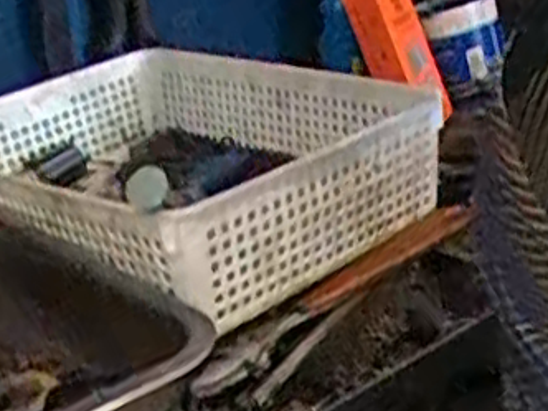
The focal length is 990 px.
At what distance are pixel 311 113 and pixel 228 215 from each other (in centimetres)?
23.3

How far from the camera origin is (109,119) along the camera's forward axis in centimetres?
83.8

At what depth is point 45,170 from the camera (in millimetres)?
805

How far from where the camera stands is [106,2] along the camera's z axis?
84.2 centimetres

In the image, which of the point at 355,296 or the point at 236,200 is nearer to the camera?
the point at 236,200

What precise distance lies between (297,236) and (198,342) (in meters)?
0.159

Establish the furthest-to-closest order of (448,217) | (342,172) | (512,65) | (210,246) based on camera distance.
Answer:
(512,65) > (448,217) > (342,172) > (210,246)

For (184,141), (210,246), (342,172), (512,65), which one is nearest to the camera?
(210,246)

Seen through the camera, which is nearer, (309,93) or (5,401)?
(5,401)

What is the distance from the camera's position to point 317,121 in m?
0.742

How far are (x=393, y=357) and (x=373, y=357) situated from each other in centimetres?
1.1

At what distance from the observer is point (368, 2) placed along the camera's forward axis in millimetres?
919

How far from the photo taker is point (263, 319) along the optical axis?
0.572 metres

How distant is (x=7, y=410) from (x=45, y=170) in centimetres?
36.7

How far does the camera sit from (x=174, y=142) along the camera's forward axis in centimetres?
83.4

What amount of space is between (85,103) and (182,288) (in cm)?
33.4

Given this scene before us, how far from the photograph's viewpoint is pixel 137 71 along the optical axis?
0.852m

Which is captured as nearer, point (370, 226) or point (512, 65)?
point (370, 226)

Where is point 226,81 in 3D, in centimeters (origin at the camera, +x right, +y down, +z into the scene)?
(-3.7, -9.9, 79.6)

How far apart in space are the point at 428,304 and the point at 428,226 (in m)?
0.068

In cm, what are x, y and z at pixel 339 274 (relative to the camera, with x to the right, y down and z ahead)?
(4.0, 4.2, 60.5)

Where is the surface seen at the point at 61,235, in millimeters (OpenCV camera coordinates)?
(-126, 18, 591)

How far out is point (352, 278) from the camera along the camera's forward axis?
0.607 meters
